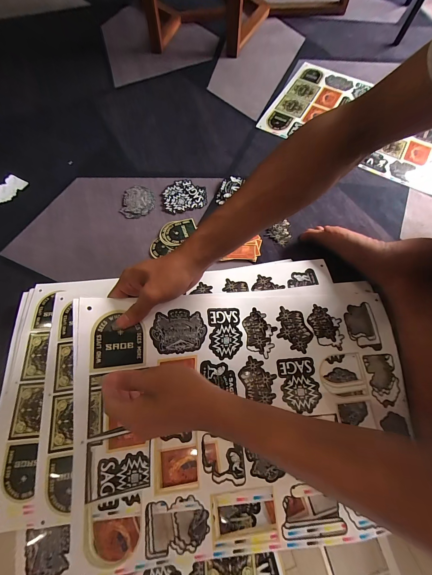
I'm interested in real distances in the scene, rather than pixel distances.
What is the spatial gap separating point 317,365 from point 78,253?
1.577 feet

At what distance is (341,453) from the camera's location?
20.9 cm

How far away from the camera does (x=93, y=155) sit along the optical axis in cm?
57.9

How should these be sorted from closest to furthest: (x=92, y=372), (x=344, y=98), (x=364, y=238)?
1. (x=92, y=372)
2. (x=364, y=238)
3. (x=344, y=98)

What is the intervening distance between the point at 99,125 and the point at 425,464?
813 millimetres

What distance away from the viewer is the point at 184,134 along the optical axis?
23.32 inches

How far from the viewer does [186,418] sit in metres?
0.230

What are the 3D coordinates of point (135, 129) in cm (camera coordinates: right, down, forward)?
(-19.4, -38.2, 58.9)

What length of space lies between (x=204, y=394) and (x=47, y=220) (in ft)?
1.656

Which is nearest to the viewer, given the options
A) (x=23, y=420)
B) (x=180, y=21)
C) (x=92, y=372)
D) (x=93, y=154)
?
(x=92, y=372)

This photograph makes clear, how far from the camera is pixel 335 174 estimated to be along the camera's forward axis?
297mm

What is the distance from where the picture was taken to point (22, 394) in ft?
1.186

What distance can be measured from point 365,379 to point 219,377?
0.739 feet

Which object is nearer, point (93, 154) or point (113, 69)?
point (93, 154)

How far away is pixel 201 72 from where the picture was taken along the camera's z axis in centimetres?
72.1

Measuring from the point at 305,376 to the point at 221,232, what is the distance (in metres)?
0.254

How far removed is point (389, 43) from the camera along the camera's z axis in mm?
749

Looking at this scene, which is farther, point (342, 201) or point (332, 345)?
point (342, 201)

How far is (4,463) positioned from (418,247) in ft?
2.248

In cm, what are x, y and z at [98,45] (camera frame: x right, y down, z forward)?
(-33.9, -70.1, 70.5)

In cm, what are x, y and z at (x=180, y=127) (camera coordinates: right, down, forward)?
(-8.8, -39.2, 59.7)

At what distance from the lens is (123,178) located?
0.553m
